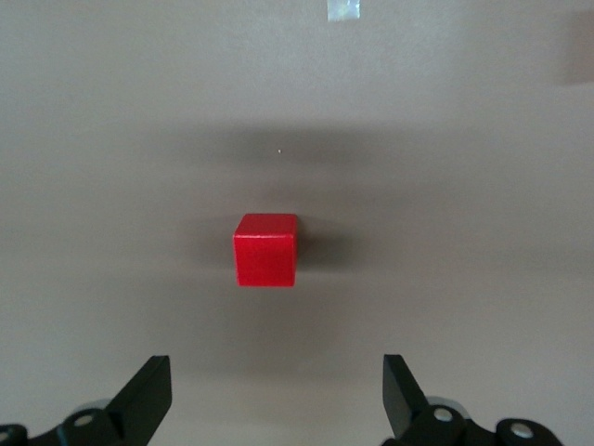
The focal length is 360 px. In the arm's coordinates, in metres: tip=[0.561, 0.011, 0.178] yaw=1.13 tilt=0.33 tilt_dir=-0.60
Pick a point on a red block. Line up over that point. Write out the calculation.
Red block: pixel (264, 237)
Where the gripper would land: (296, 231)
Gap right in the picture ≈ -0.024 m
Gap up in the picture ≈ 0.000 m
Picture right, in the arm's axes = (cos(yaw), sin(yaw)) = (cos(1.13), sin(1.13)) = (0.427, 0.904)
Picture up, in the arm's axes = (-sin(yaw), cos(yaw)) = (-0.904, 0.427)
Move = gap right × picture right + gap up × picture up = -0.024 × (0.427, 0.904) + 0.000 × (-0.904, 0.427) = (-0.010, -0.022) m
Target = tip + move = (0.561, 0.011) + (-0.010, -0.022) = (0.551, -0.011) m
Distance to move = √((-0.010)² + (-0.022)²) = 0.024 m
Already lined up (within 0.02 m)? 0.024 ≥ 0.02, so no
